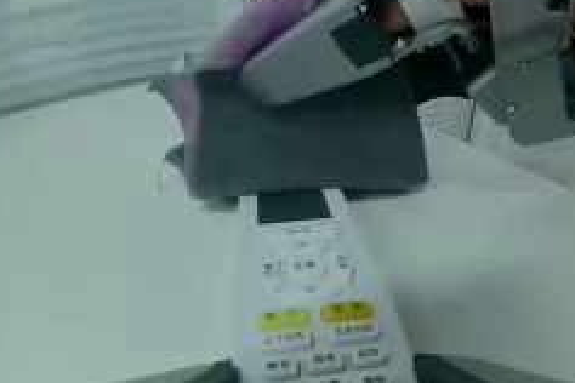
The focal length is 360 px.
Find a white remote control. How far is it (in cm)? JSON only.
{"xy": [328, 347], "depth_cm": 9.5}
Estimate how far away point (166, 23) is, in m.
0.477
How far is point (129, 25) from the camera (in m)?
0.452
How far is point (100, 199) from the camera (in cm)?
20.9
